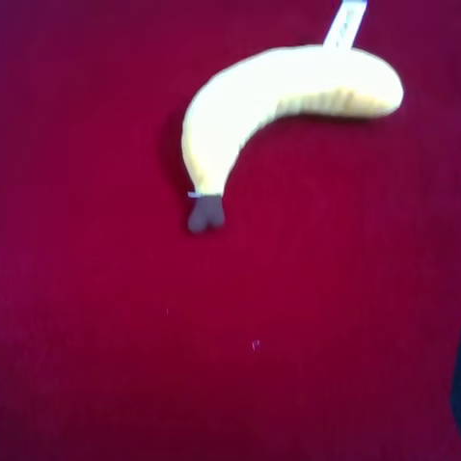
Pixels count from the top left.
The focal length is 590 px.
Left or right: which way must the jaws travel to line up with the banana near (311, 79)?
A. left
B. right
B. right
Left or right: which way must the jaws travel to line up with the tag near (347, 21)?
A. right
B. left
A. right
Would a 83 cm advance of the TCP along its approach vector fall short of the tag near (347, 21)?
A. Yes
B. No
B. No
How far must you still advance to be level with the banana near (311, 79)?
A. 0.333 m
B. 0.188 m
A. 0.333 m
